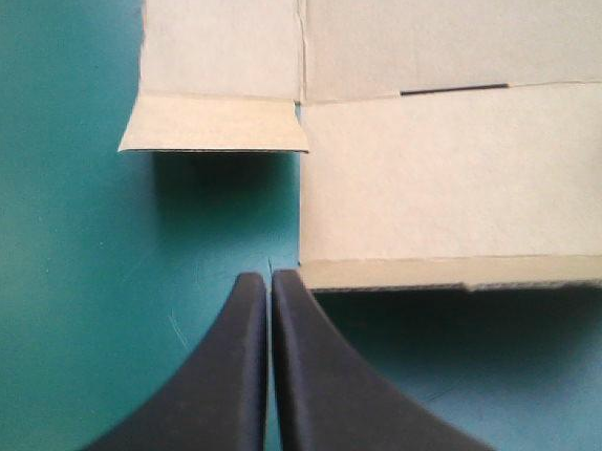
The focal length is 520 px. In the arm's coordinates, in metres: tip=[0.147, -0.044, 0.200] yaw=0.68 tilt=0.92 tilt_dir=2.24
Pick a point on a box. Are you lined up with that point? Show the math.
Box: at (430, 151)
Spot straight below the gripper: (266, 403)
Gap right in the picture ~ 0.097 m
Gap up in the picture ~ 0.130 m
Picture right, in the arm's axes = (cos(yaw), sin(yaw)) = (cos(0.68), sin(0.68)) = (0.778, 0.629)
Picture up, in the arm's axes = (-sin(yaw), cos(yaw)) = (-0.629, 0.778)
Move = gap right * picture right + gap up * picture up = 0.097 * (0.778, 0.629) + 0.130 * (-0.629, 0.778) = (-0.006, 0.162) m
Target = tip + move = (0.147, -0.044) + (-0.006, 0.162) = (0.141, 0.118) m
Length of the move = sqrt((-0.006)**2 + 0.162**2) = 0.162 m
Lined up (within 0.02 m)? 0.162 >= 0.02, so no
